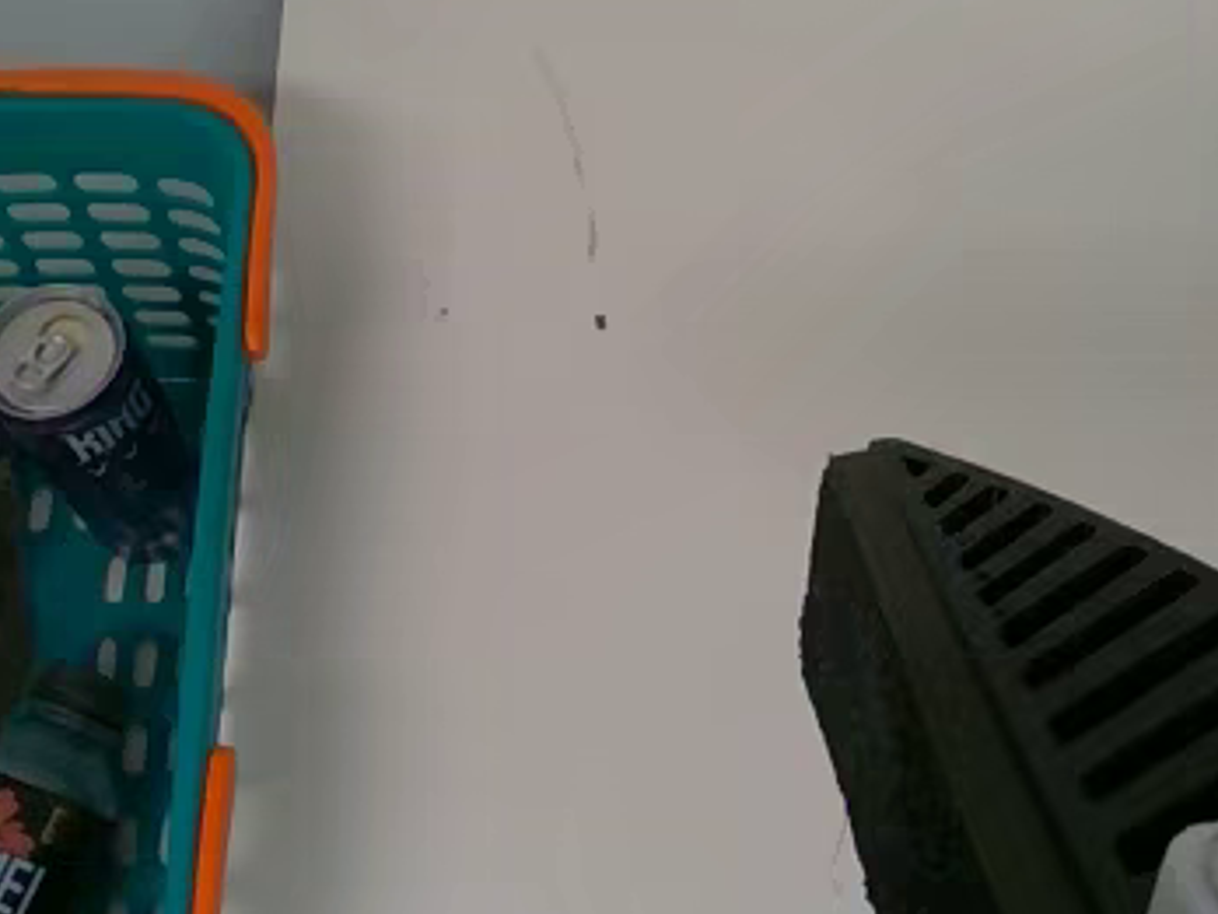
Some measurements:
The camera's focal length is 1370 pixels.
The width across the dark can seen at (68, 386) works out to 0.051m.
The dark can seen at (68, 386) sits 0.485m from the camera.
